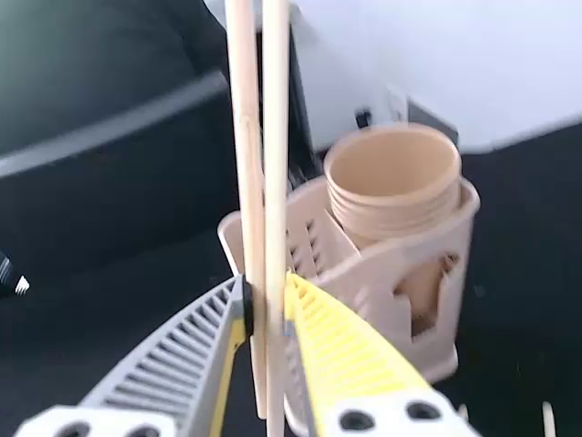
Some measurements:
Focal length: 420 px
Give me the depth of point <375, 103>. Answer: 1893 millimeters
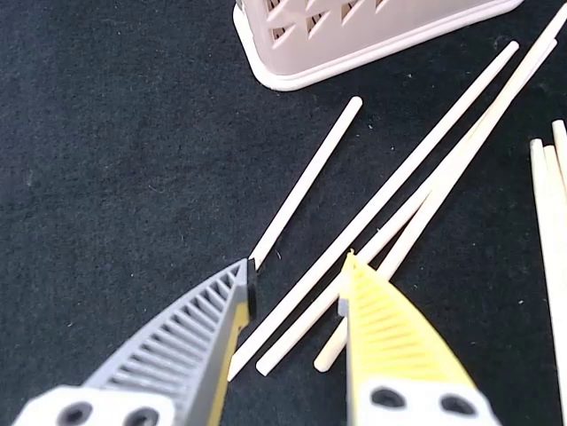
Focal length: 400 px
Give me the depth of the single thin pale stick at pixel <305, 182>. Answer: 176 millimeters
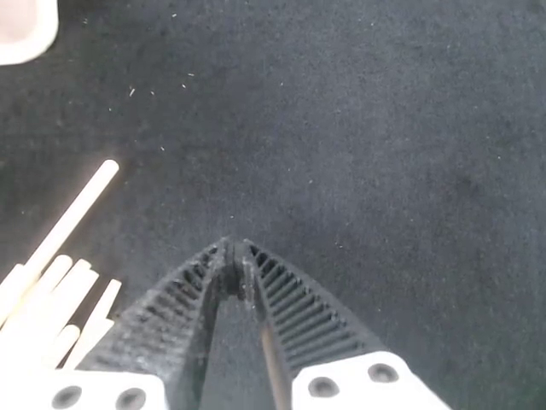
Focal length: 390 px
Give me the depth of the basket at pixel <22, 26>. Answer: 163 millimeters
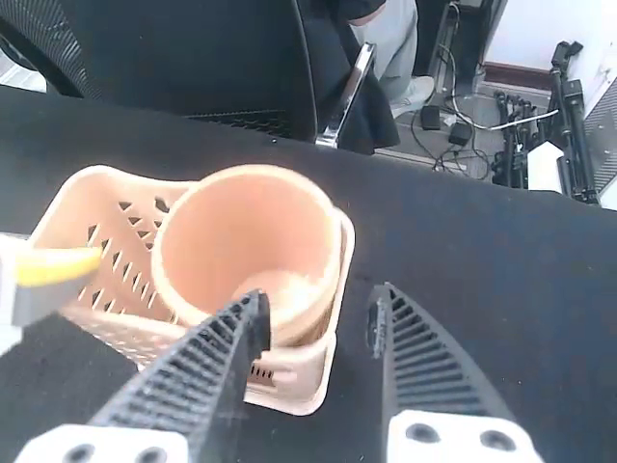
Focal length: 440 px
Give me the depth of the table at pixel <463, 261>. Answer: 359 millimeters
